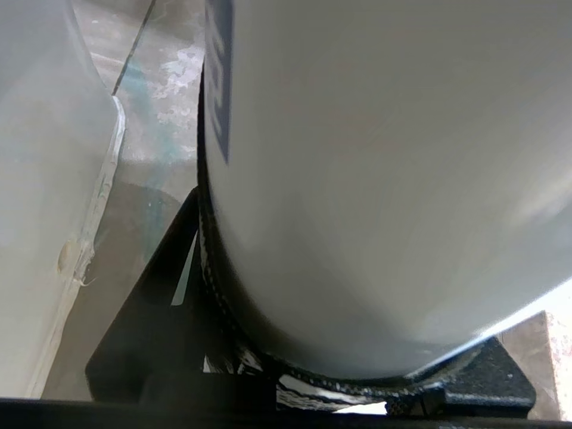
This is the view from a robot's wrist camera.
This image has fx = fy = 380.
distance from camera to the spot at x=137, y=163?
10.2 in.

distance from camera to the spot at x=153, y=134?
10.6 in.

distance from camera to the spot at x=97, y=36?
10.9 in.

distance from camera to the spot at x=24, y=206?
7.3 in.

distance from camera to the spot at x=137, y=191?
10.0 in.

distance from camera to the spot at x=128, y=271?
9.2 in.

